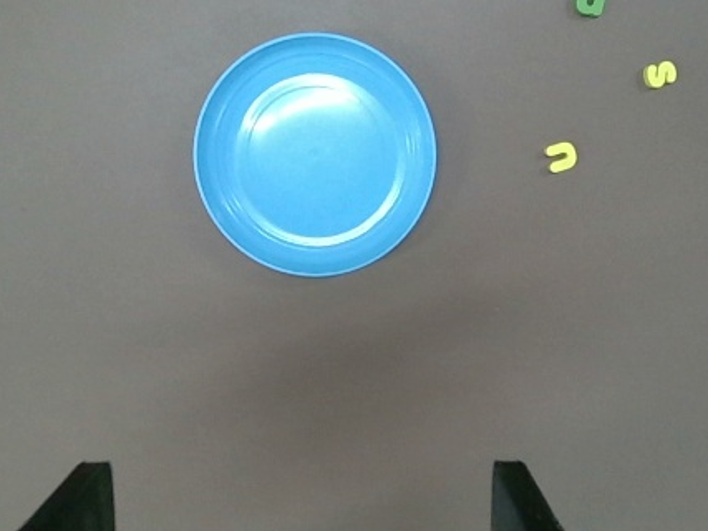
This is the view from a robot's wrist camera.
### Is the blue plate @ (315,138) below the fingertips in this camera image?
Nope.

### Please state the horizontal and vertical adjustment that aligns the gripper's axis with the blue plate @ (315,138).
1.5 centimeters to the left, 10.8 centimeters up.

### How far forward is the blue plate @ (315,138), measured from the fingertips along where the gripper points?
Approximately 38.5 centimeters.

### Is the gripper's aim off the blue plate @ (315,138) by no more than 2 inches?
Nope.

